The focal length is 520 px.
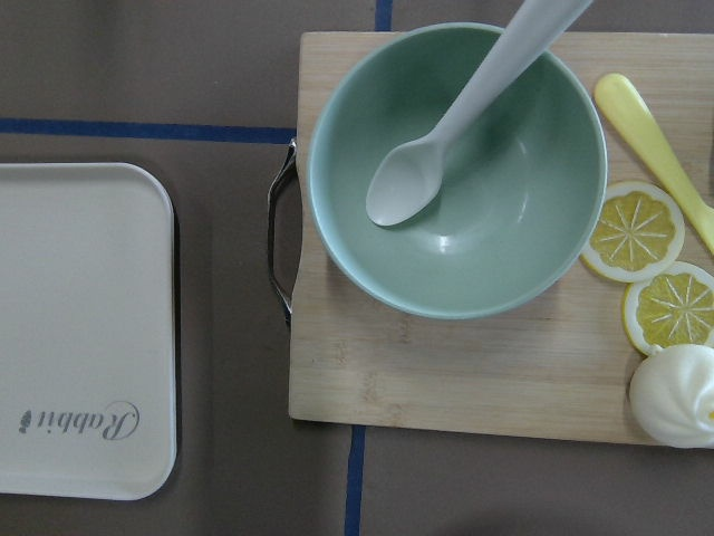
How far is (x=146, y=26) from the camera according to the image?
0.34 meters

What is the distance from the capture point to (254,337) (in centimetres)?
34.1

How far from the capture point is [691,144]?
295 millimetres

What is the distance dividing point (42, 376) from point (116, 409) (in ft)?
0.19

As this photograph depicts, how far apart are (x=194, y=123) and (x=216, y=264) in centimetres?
9.3

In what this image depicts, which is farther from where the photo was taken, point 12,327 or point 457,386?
point 12,327

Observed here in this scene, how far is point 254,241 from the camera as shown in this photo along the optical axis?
337 mm

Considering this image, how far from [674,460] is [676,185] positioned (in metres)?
0.17

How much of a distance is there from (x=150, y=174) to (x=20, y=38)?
13.1 centimetres

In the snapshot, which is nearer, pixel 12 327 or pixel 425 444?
pixel 425 444

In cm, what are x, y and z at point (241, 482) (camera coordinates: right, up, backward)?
(-7.9, -14.5, -34.7)

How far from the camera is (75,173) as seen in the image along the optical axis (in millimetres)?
346

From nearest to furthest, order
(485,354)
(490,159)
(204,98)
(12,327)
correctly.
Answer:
(490,159), (485,354), (204,98), (12,327)

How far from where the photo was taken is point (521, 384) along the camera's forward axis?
1.025 feet

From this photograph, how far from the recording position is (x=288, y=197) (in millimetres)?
334

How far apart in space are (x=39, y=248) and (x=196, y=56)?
0.553 feet

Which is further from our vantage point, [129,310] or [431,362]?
[129,310]

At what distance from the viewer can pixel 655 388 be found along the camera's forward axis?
284mm

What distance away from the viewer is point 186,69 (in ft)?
1.10

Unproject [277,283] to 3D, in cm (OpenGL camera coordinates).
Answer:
(-5.3, -1.1, -33.6)

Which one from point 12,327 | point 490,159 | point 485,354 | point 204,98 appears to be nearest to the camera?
point 490,159

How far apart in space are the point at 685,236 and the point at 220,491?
333 millimetres

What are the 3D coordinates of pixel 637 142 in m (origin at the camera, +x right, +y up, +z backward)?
(0.160, 0.071, -0.296)
